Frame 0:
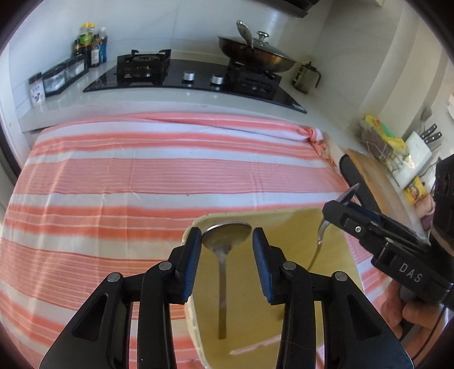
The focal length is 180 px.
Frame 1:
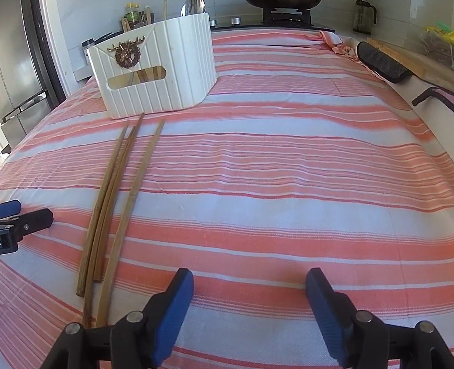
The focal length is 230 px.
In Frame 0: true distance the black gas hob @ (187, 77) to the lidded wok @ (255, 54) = 23.5 cm
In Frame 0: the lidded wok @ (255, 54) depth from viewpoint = 44.3 cm
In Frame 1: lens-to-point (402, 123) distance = 20.3 cm
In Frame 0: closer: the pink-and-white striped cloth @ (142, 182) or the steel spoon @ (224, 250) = The steel spoon
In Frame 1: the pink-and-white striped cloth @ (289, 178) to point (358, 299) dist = 10.3 cm
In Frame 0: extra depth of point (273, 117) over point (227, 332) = 27.9 cm
